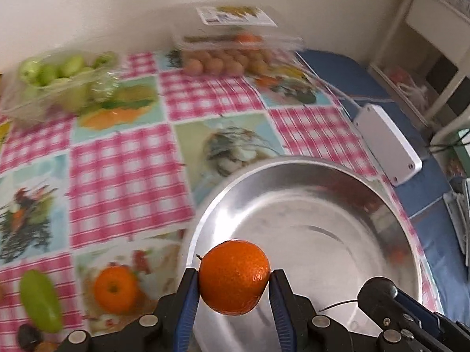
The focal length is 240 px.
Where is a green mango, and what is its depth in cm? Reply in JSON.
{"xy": [37, 294], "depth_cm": 13.5}
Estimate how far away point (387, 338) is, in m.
0.062
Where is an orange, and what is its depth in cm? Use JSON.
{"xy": [235, 272], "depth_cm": 10.9}
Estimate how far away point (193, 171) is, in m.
0.235
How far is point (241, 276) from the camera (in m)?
0.109
